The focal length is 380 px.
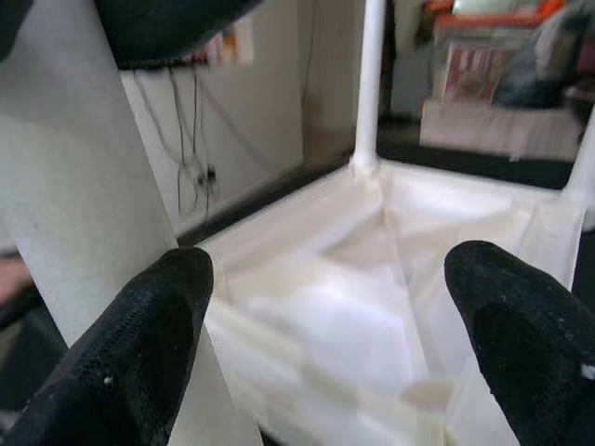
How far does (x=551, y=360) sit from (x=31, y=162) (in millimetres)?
98

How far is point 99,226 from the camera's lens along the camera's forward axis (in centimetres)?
7.8

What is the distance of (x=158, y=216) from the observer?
91 millimetres

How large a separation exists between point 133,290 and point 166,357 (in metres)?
0.014

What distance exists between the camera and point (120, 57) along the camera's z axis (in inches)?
3.02

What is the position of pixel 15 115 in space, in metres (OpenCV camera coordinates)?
(-0.050, -0.018, 0.066)

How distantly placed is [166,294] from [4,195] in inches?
1.45

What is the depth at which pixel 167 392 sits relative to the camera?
7.0 centimetres

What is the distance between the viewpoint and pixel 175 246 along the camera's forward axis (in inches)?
3.85

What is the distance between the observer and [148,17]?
7.4cm

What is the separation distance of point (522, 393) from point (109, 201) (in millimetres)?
89

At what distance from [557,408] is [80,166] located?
0.095 meters

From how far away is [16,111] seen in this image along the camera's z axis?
0.066m

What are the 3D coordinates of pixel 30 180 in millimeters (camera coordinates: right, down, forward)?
(-51, -7, 71)

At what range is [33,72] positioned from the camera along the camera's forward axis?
0.065m

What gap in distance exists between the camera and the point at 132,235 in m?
0.083

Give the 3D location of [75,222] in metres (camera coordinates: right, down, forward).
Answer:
(-0.045, 0.001, 0.076)

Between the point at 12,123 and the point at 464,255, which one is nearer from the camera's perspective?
the point at 12,123
